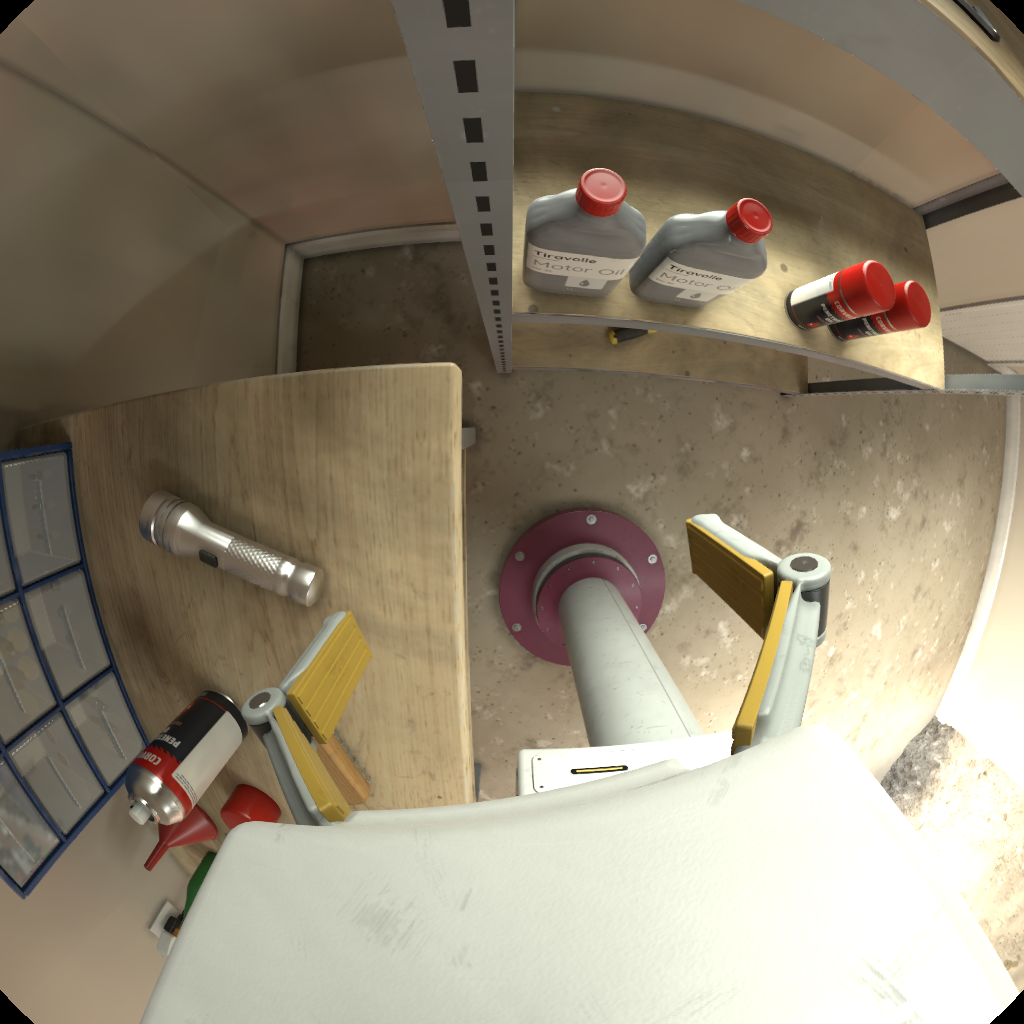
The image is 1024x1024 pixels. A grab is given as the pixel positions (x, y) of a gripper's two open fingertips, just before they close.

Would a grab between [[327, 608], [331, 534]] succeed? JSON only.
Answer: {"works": false, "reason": "off_balance"}

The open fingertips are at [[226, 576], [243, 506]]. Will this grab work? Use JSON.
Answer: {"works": true}

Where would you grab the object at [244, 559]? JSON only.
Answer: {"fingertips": [[229, 575], [232, 505]]}

